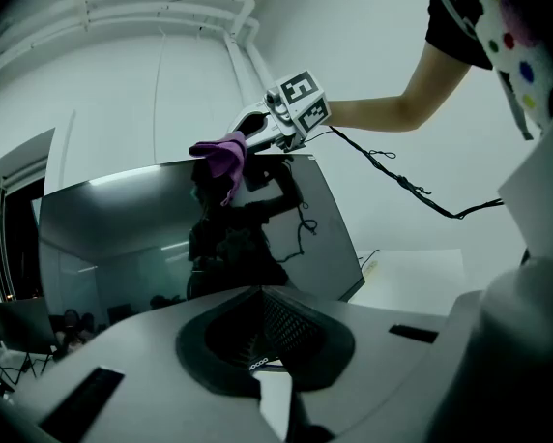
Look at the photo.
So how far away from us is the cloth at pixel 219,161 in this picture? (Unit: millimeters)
About 233 millimeters.

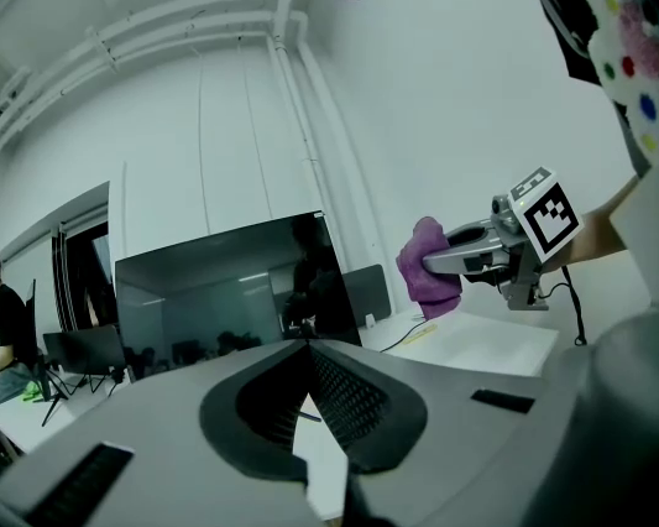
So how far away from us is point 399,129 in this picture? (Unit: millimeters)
About 746 millimeters.

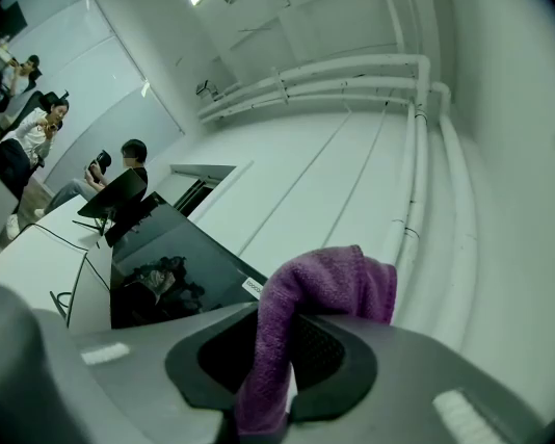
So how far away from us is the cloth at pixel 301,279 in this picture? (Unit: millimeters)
About 89 millimeters.

